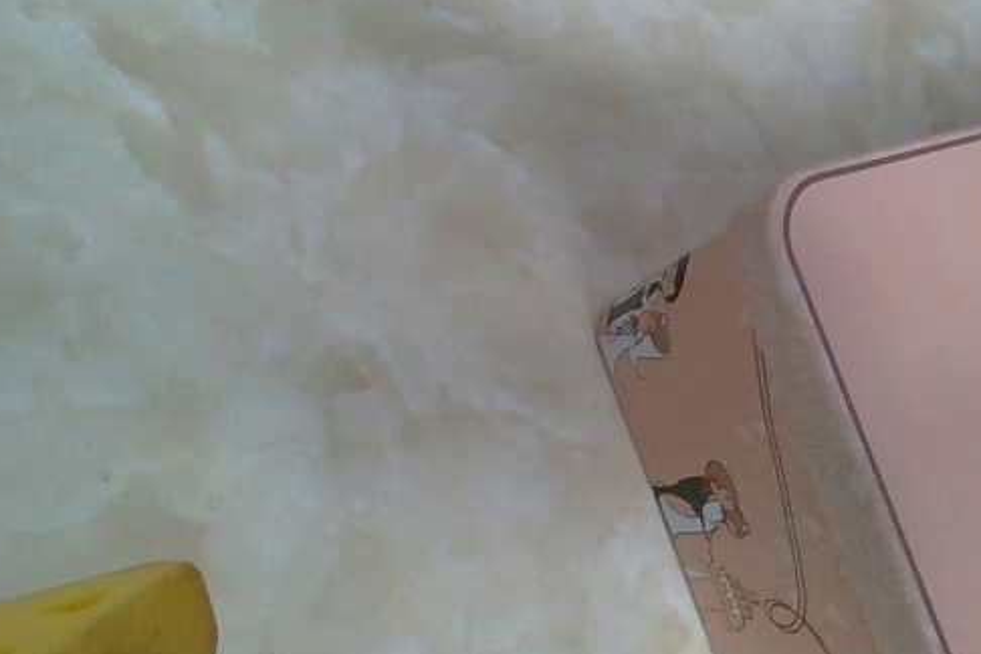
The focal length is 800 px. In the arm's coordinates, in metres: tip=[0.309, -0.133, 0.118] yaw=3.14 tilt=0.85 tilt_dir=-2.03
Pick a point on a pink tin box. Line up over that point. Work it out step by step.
Pink tin box: pixel (961, 368)
Going straight down, the gripper lands at: (400, 581)
Gap right in the picture ≈ 0.088 m
Gap up in the picture ≈ 0.042 m
Picture right, in the arm's axes = (cos(yaw), sin(yaw)) = (cos(3.14), sin(3.14)) = (-1.000, 0.002)
Picture up, in the arm's axes = (-sin(yaw), cos(yaw)) = (-0.002, -1.000)
Move = gap right * picture right + gap up * picture up = 0.088 * (-1.000, 0.002) + 0.042 * (-0.002, -1.000) = (-0.088, -0.042) m
New position = tip + move = (0.309, -0.133) + (-0.088, -0.042) = (0.221, -0.175) m
Length of the move = sqrt((-0.088)^2 + (-0.042)^2) = 0.098 m
Lined up before the move (within 0.02 m)? 0.098 >= 0.02, so no
